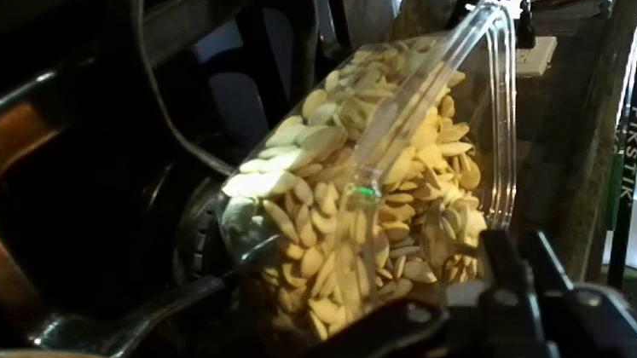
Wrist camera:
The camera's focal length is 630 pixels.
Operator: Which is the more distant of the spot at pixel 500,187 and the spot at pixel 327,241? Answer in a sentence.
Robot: The spot at pixel 500,187 is more distant.
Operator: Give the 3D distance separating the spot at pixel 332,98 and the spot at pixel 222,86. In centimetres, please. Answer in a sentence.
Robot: It's about 10.4 cm.
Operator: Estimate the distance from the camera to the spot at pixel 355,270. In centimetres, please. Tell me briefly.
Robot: 24.7 cm.
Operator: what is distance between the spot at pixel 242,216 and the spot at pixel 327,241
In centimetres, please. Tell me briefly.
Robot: Close to 3.2 cm.
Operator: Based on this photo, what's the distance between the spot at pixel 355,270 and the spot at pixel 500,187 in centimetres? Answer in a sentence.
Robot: I'd say 13.8 cm.
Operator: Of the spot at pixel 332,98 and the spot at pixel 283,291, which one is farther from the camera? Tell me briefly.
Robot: Probably the spot at pixel 332,98.
